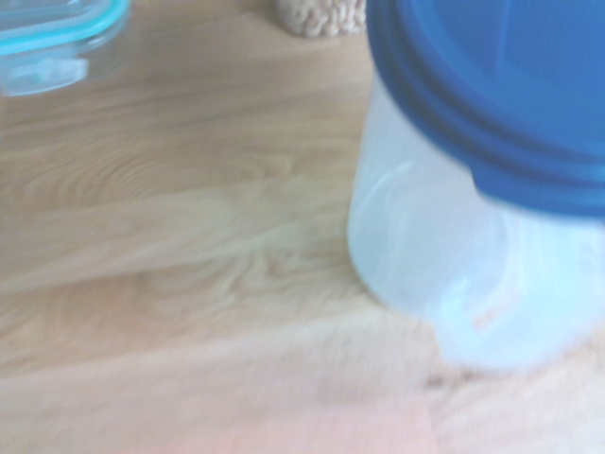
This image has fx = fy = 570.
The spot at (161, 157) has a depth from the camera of 0.392 m.
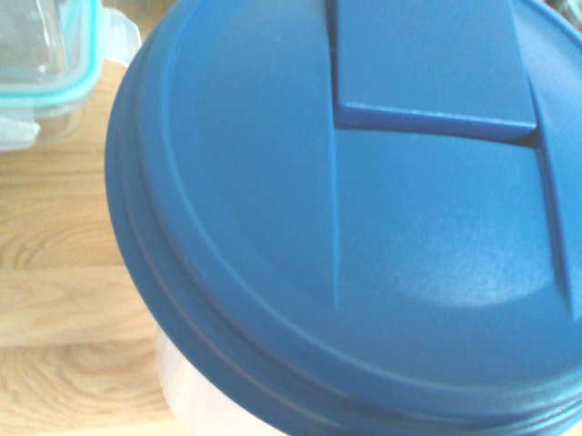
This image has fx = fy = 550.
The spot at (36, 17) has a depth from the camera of 0.341 m.
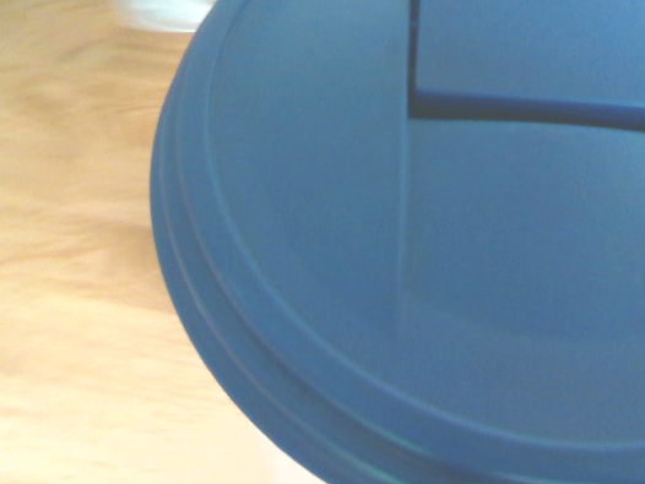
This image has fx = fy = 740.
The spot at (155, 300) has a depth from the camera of 0.446 m.
